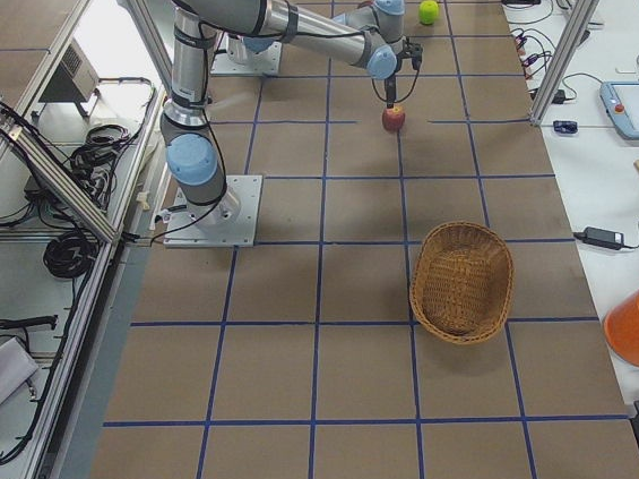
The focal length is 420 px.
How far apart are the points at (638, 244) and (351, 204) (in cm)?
87.6
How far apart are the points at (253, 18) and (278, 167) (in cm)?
55.3
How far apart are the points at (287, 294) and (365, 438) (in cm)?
40.8
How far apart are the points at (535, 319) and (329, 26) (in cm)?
84.7
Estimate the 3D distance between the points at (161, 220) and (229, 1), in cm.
66.4
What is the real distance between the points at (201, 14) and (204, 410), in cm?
83.0
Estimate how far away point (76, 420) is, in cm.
171.4
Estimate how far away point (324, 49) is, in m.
0.92
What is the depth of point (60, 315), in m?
1.78
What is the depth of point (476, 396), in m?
0.97
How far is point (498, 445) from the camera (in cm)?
91.9
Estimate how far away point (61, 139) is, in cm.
229.9
